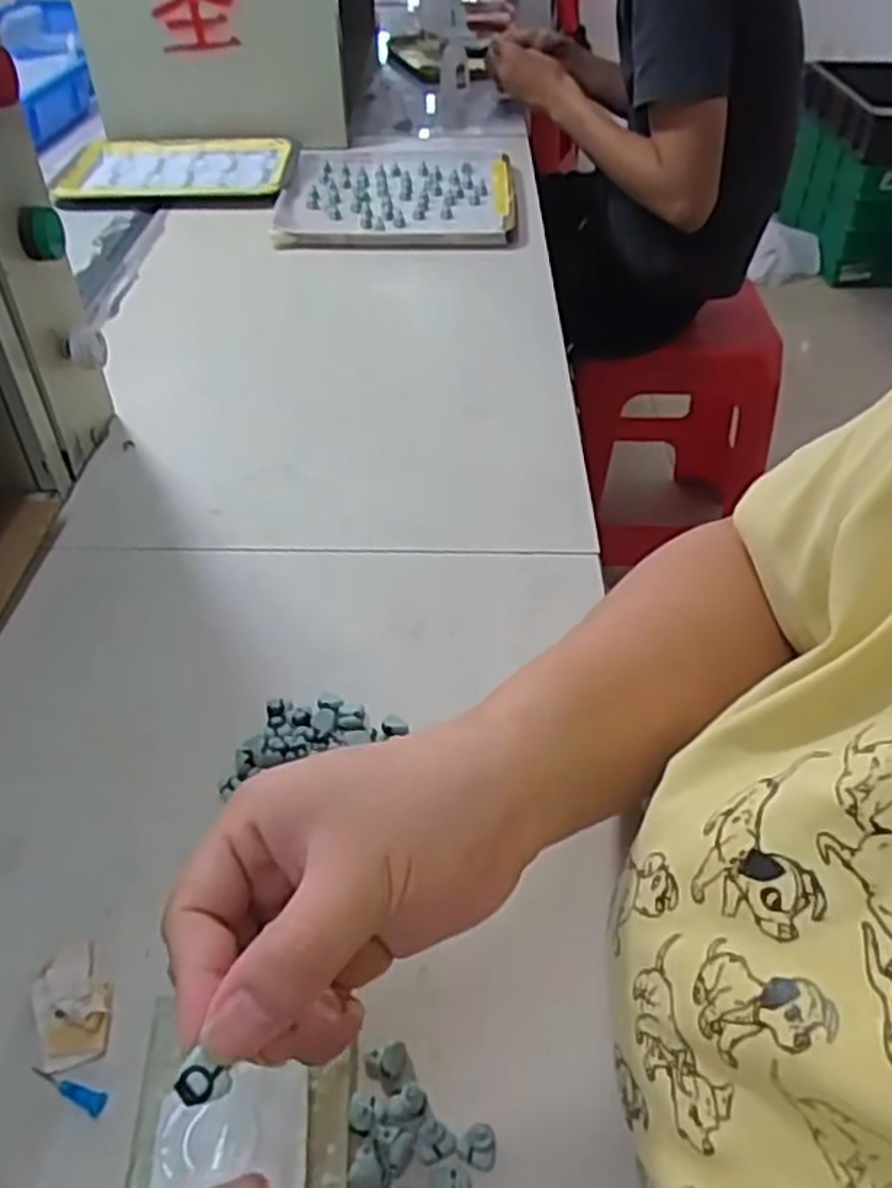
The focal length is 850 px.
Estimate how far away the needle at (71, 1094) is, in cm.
28.6
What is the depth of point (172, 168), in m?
0.937
